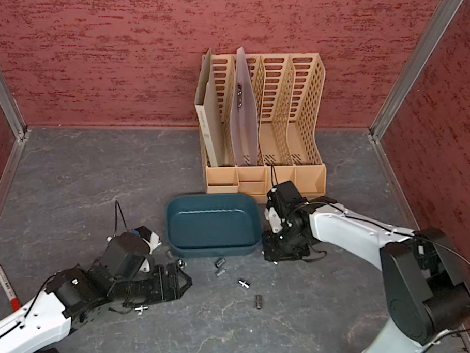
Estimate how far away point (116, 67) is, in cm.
108.5
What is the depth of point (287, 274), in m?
0.926
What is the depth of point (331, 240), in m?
0.644
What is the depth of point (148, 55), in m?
1.054
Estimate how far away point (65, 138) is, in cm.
120.4
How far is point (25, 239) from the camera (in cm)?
97.7
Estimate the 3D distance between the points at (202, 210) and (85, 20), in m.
0.590
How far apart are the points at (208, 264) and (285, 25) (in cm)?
64.9
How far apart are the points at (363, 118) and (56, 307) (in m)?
1.114
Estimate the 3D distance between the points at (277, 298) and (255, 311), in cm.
6.3
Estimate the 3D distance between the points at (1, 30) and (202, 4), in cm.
54.1
